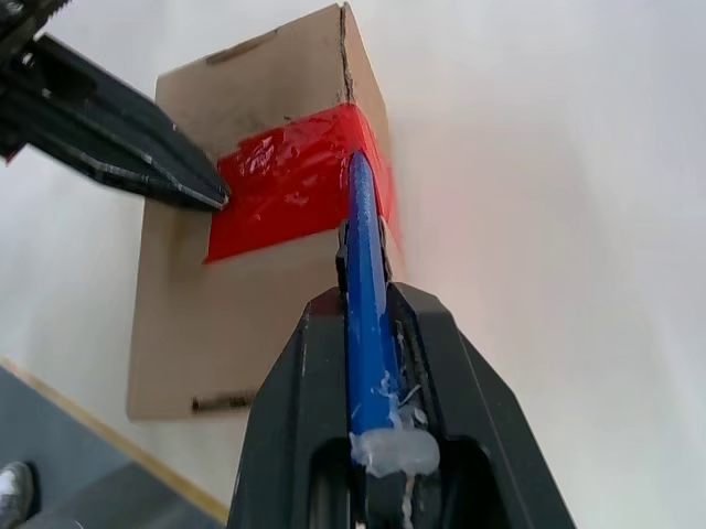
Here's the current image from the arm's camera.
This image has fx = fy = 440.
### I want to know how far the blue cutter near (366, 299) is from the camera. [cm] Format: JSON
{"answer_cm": 7.3}

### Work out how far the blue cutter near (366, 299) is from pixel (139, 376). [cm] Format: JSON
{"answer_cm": 9.6}

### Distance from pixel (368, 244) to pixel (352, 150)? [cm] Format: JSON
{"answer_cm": 6.0}

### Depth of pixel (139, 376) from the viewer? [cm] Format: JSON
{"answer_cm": 13.5}

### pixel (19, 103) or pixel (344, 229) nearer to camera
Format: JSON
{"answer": "pixel (344, 229)"}

